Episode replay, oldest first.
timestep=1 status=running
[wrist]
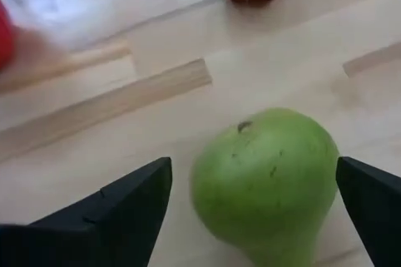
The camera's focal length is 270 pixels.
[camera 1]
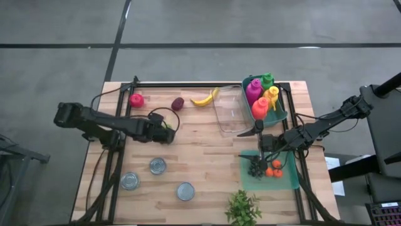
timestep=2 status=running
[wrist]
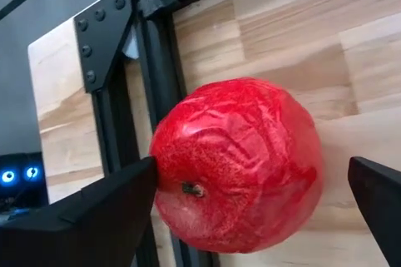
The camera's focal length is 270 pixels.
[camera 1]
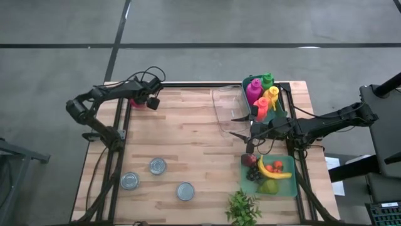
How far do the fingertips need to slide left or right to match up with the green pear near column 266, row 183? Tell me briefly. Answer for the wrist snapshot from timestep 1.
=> Around 0.6 cm to the right.
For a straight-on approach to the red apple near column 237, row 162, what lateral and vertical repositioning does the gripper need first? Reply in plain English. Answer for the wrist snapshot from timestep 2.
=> 0.8 cm to the left and 1.0 cm up, then it's aligned.
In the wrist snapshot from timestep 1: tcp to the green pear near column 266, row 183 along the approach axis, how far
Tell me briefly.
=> The green pear near column 266, row 183: 0.6 cm.
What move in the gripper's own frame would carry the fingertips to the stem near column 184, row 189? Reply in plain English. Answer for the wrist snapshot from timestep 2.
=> Should be 2.8 cm to the left, 0.4 cm down and 0.9 cm back.
